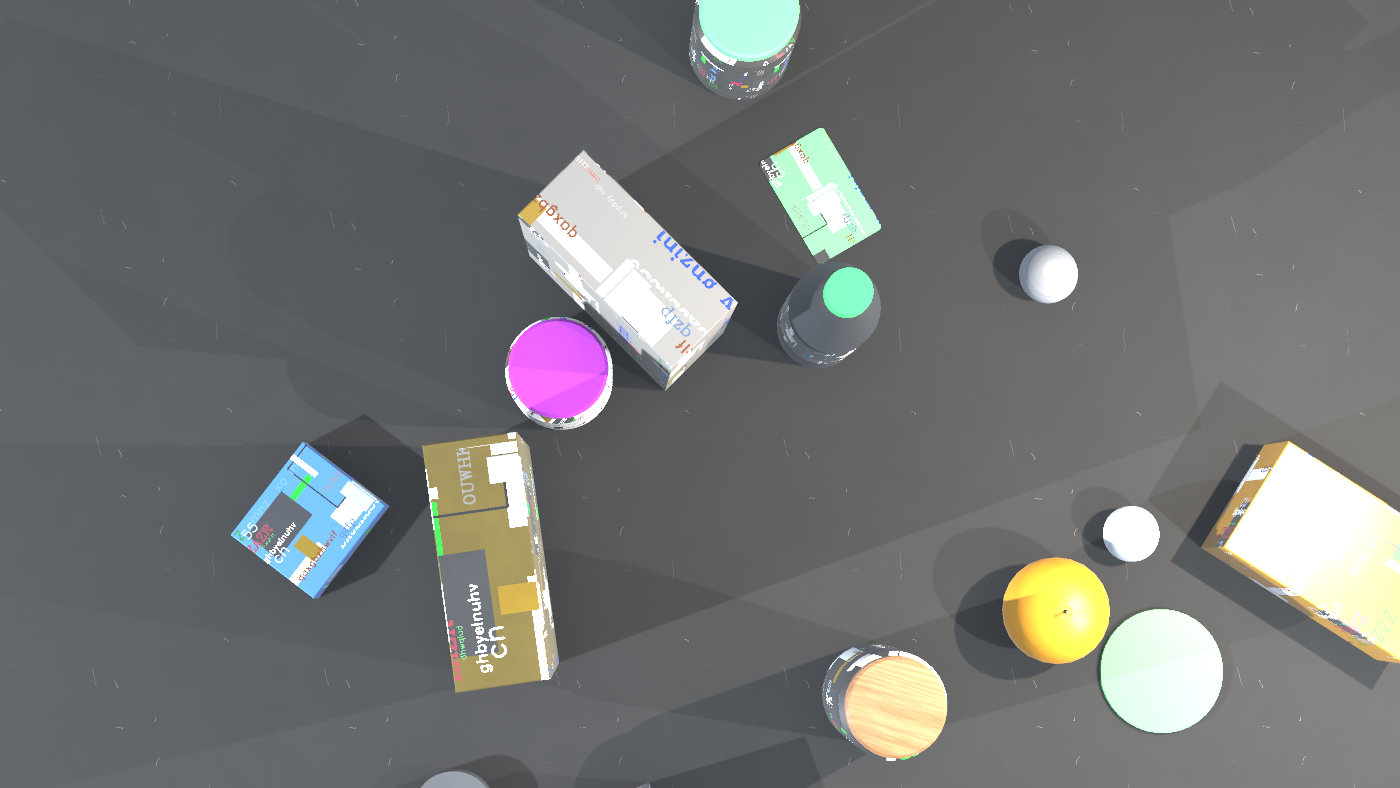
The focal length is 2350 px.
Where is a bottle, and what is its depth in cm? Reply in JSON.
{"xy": [828, 314], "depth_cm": 150.0}
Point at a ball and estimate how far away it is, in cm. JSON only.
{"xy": [1131, 533], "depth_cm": 165.6}
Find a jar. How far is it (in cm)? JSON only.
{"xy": [885, 701], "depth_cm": 152.9}
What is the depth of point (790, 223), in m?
1.702
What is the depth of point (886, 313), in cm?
170.0
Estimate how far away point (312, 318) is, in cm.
168.5
